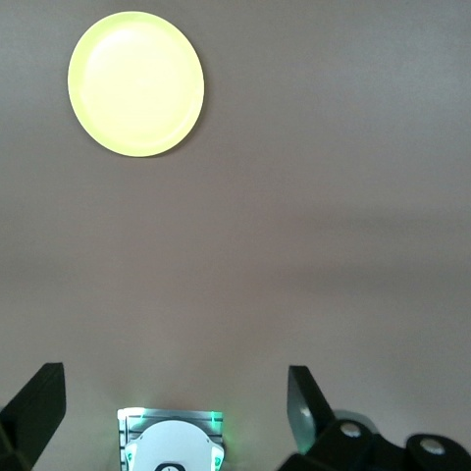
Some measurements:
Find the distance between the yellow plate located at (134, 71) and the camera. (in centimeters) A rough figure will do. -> 52
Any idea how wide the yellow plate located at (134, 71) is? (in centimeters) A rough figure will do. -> 19
